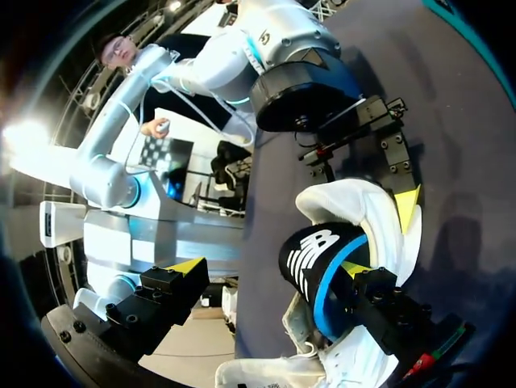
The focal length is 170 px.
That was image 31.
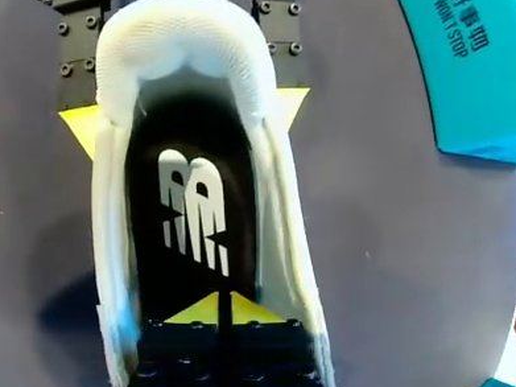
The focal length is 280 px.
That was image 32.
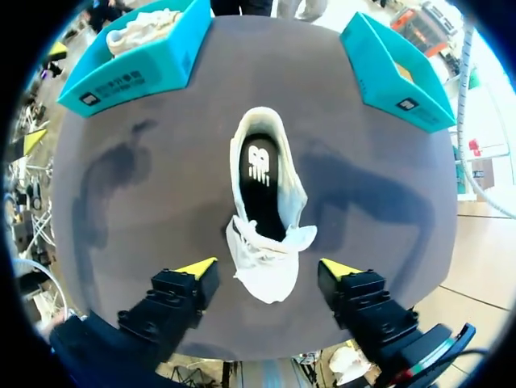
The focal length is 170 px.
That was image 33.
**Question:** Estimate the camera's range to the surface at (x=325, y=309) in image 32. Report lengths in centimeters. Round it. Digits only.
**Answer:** 19

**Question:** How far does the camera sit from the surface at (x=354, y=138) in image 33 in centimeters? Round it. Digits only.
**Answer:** 32

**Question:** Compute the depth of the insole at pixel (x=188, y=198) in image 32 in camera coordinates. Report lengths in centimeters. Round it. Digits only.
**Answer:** 12

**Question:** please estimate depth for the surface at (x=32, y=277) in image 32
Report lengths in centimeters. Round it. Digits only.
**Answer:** 13

